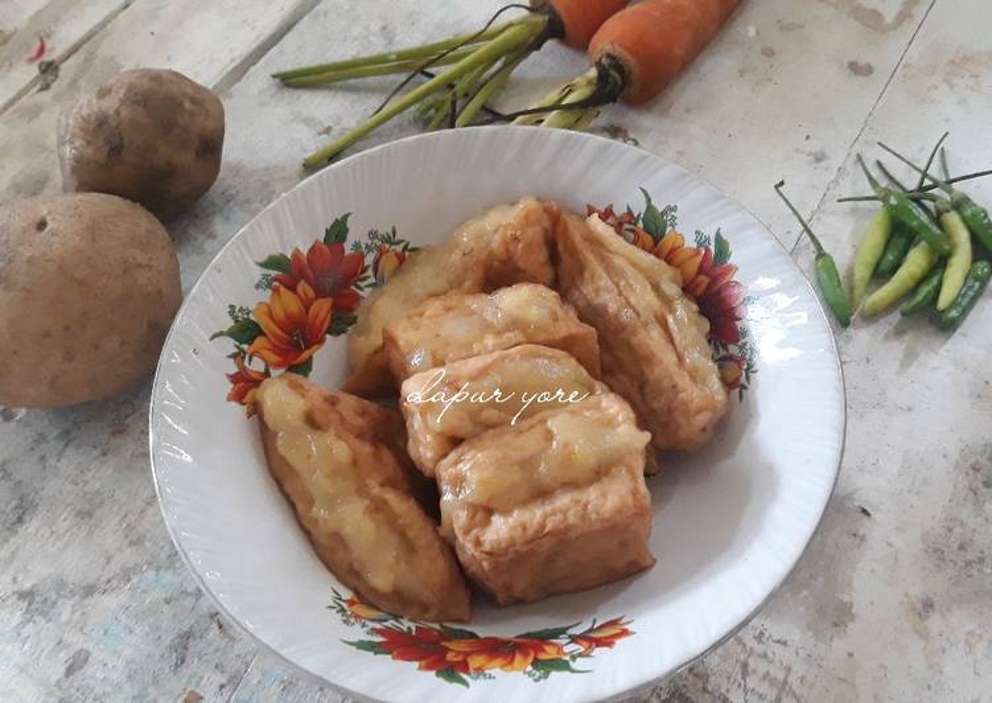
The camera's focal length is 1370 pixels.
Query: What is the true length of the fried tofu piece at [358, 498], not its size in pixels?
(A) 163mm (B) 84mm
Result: (B) 84mm
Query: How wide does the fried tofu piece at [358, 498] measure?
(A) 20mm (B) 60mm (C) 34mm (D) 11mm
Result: (C) 34mm
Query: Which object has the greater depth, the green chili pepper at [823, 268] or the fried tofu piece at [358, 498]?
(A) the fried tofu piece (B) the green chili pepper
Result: (B) the green chili pepper
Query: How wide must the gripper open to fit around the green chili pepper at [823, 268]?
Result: 7mm
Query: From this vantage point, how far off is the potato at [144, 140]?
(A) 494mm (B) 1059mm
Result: (A) 494mm
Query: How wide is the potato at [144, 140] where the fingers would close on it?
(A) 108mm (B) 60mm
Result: (B) 60mm
